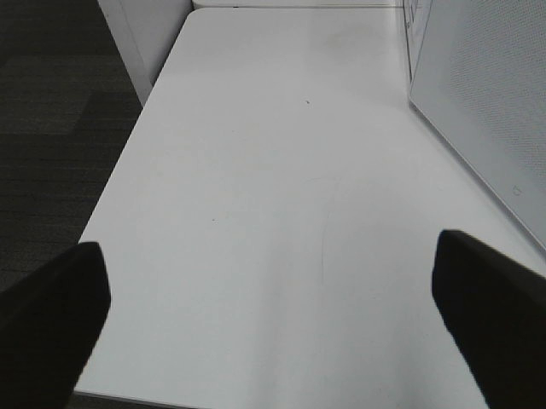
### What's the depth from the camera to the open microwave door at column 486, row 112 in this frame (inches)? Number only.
15.4

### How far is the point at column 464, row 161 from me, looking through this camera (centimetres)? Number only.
46.0

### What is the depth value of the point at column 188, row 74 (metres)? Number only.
0.590

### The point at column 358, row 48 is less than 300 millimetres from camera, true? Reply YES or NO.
NO.

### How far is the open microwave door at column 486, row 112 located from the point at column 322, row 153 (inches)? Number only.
6.6

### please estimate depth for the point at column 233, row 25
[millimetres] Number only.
660

